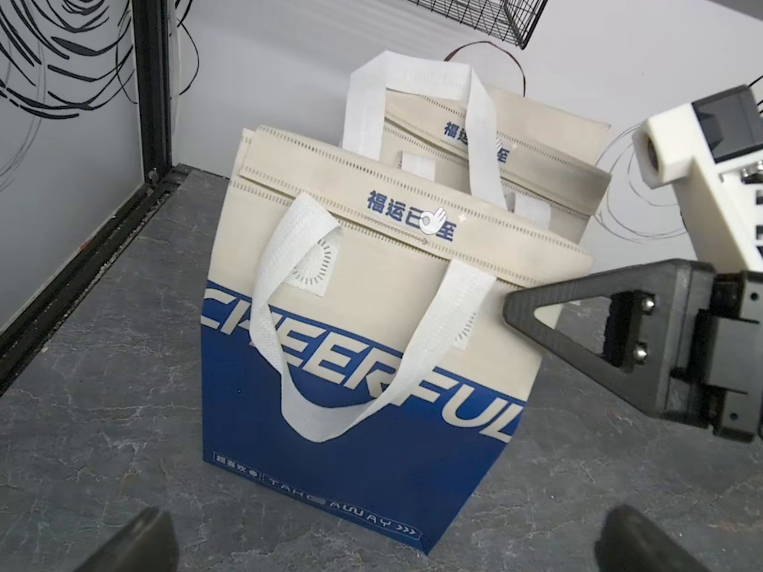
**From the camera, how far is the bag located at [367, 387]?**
10.5in

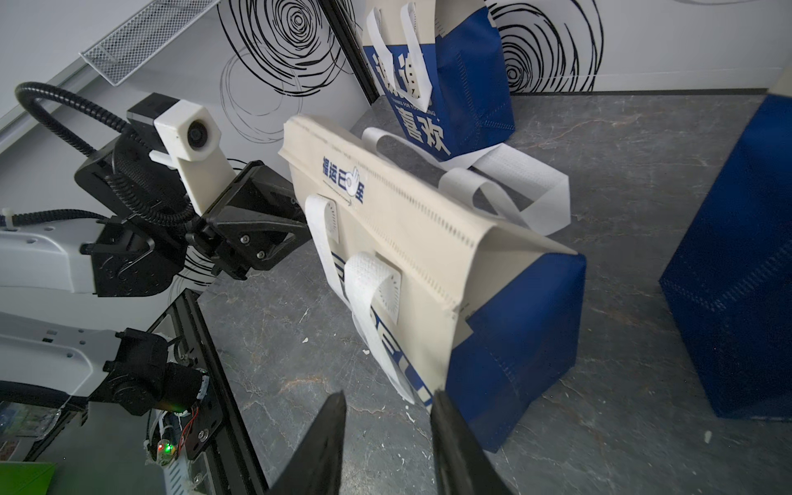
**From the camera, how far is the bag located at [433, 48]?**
13.5in

